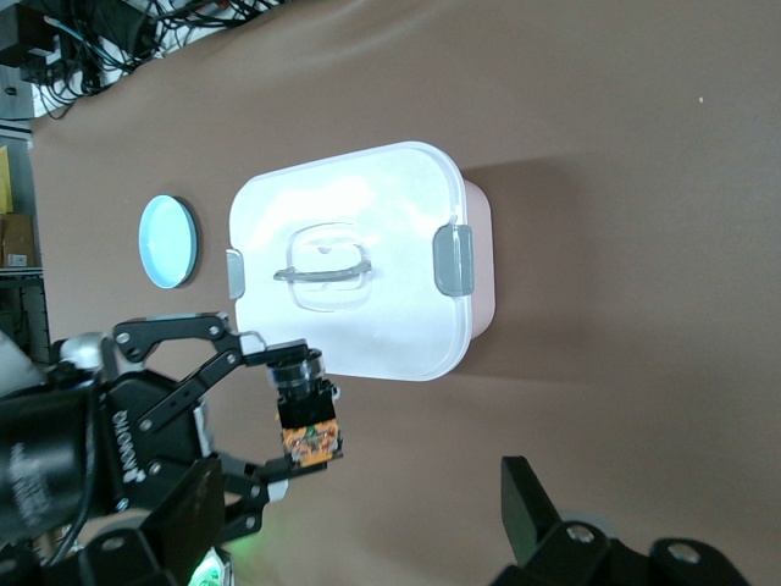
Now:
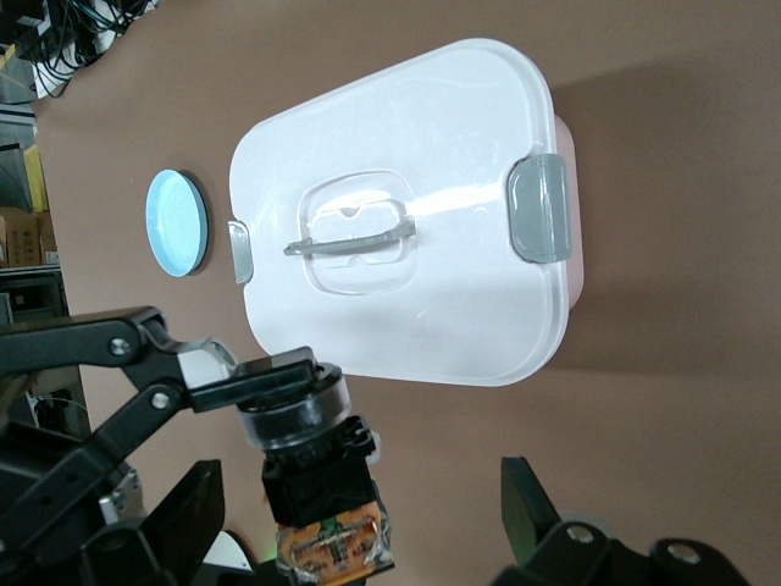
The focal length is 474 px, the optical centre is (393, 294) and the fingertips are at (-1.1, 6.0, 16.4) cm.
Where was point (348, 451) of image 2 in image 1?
[323, 391]
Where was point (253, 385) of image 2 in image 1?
[276, 354]
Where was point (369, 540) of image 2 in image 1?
[330, 440]
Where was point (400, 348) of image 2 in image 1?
[356, 352]
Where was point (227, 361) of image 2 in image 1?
[263, 342]
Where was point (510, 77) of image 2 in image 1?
[437, 171]
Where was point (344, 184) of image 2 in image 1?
[321, 230]
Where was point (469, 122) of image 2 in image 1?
[410, 197]
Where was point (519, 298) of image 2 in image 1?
[438, 319]
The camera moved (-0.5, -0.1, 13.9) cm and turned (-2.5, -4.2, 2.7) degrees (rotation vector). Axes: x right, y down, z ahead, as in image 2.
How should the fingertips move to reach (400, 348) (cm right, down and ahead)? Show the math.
Same point in image 1: (356, 352)
Lens distortion: small
Without the rotation = (356, 352) rotated by (2.5, 4.2, -2.7) degrees = (393, 332)
Disparity in y = 332 - 348 = -16 px
Pixels from centre = 332 - 294 = 38 px
Depth = (focal length * move down - pixels from centre * move ahead) / disparity = (474 * (-0.1) - 38 * 13.9) / (-16) = (-47.4 - 528.2) / (-16) = -575.6 / (-16) = 36.0 cm
Right of the camera = (x - centre x) * depth / focal length = (400 - 393) * 36.0 / 474 = 0.5 cm
Down from the camera = (y - centre y) * depth / focal length = (348 - 294) * 36.0 / 474 = 4.1 cm
Offset = (right, down, depth) - fingertips = (0.5, 4.1, 36.0) - (-1.1, 6.0, 16.4) = (1.6, -1.9, 19.6) cm
Between the fingers? no
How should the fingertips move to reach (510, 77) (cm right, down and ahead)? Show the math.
Same point in image 1: (437, 171)
Lens distortion: small
Without the rotation = (437, 171) rotated by (2.5, 4.2, -2.7) degrees = (467, 145)
Disparity in y = 145 - 77 = 68 px
Pixels from centre = 145 - 294 = -149 px
Depth = (focal length * move down - pixels from centre * move ahead) / disparity = (474 * (-0.1) - (-149) * 13.9) / 68 = (-47.4 - (-2071.1)) / 68 = 2023.7 / 68 = 29.8 cm
Right of the camera = (x - centre x) * depth / focal length = (510 - 393) * 29.8 / 474 = 7.4 cm
Down from the camera = (y - centre y) * depth / focal length = (77 - 294) * 29.8 / 474 = -13.6 cm
Offset = (right, down, depth) - fingertips = (7.4, -13.6, 29.8) - (-1.1, 6.0, 16.4) = (8.5, -19.6, 13.4) cm
Between the fingers? no
